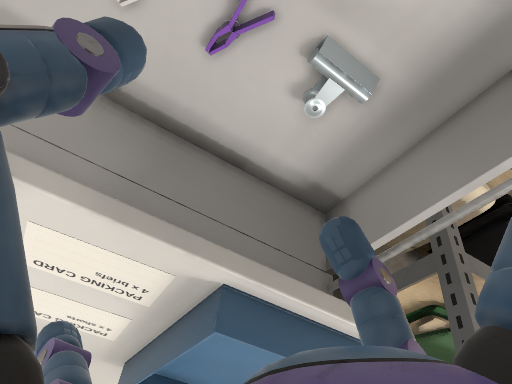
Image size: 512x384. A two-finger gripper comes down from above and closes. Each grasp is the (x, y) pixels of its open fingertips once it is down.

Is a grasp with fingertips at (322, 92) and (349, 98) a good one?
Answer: No

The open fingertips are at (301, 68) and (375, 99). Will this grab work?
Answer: Yes

